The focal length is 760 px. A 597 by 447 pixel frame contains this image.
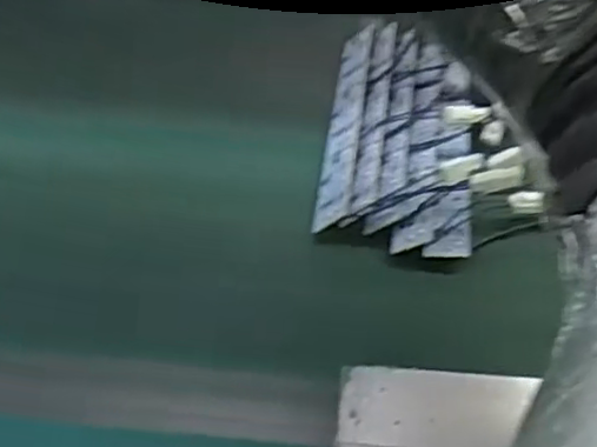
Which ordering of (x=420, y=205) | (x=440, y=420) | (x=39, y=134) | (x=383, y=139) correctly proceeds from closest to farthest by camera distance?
(x=440, y=420) → (x=420, y=205) → (x=383, y=139) → (x=39, y=134)

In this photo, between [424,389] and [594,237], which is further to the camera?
[424,389]

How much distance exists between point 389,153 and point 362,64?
0.093 meters

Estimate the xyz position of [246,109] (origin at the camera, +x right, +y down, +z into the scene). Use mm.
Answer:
(-39, -86, 582)

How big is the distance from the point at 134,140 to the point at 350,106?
16.1 centimetres

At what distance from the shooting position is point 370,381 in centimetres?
36.0

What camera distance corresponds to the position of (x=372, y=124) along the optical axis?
0.481m

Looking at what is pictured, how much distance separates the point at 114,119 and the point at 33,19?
0.107 meters

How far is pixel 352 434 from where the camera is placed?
34.2 centimetres

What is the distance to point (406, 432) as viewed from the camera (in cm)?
34.5

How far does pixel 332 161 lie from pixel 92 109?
19.4 cm

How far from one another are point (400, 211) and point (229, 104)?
205 millimetres

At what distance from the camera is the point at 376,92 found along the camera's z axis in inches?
19.82

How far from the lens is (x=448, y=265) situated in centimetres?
42.4

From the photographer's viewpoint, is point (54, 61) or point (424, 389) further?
point (54, 61)

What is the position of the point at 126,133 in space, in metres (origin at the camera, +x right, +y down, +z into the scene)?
(-0.123, -0.064, 0.554)

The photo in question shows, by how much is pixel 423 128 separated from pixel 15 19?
323 millimetres

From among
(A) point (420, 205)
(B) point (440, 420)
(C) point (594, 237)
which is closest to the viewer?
(C) point (594, 237)

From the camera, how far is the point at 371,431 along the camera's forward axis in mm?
344

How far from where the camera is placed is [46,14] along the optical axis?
588 mm

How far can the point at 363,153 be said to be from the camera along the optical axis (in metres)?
0.461

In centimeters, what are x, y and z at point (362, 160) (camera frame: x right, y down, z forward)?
(3.8, -3.8, 45.7)

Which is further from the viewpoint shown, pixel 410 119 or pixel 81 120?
pixel 81 120
